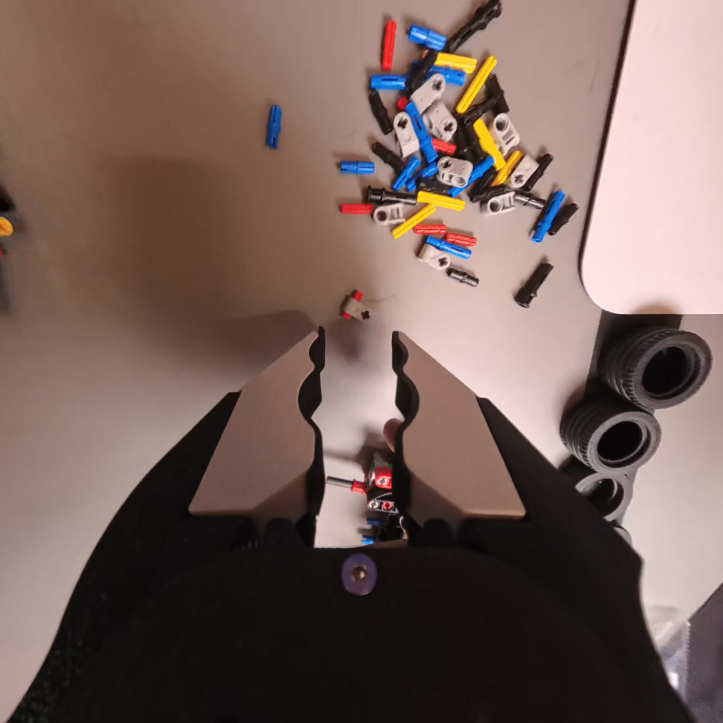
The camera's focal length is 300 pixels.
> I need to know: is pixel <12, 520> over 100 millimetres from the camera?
Yes
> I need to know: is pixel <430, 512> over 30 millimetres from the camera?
Yes
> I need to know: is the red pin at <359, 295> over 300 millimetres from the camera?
No
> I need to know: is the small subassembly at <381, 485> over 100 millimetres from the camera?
Yes
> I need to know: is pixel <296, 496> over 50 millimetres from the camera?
Yes
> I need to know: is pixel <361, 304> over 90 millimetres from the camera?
Yes
